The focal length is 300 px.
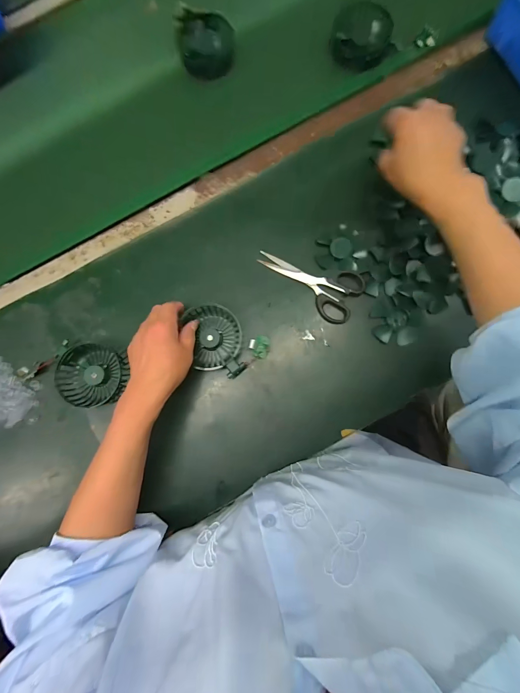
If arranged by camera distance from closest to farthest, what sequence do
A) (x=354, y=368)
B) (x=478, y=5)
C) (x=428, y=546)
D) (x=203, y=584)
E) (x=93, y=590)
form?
1. (x=428, y=546)
2. (x=203, y=584)
3. (x=93, y=590)
4. (x=354, y=368)
5. (x=478, y=5)

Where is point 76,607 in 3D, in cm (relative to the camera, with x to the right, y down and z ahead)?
(-16.2, 23.1, 26.9)

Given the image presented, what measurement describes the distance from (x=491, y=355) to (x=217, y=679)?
34.1 cm

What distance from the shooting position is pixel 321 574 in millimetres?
236

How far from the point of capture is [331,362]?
42.7cm

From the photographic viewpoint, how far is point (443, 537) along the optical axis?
0.209 meters

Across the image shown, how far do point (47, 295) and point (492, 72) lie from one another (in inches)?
29.90

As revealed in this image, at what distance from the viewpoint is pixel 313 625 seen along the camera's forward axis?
20.7 cm

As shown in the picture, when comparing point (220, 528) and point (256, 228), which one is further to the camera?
point (256, 228)

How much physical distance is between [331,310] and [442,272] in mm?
154

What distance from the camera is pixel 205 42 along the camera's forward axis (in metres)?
0.482

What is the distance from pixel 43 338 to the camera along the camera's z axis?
0.443m

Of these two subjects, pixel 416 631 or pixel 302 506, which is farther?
pixel 302 506

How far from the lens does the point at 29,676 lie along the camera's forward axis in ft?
0.792

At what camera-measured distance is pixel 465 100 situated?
18.52 inches

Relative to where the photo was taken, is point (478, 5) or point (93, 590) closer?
point (93, 590)

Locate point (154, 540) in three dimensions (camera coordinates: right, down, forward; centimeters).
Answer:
(-11.6, 21.5, 33.5)

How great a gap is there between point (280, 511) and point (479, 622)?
0.155 m

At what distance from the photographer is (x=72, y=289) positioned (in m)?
0.456

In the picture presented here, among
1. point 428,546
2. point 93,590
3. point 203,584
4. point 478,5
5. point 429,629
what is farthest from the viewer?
point 478,5

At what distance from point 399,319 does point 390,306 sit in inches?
0.86

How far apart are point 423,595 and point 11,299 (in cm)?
59.2

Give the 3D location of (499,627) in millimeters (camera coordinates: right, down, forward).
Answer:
(132, 155, 167)
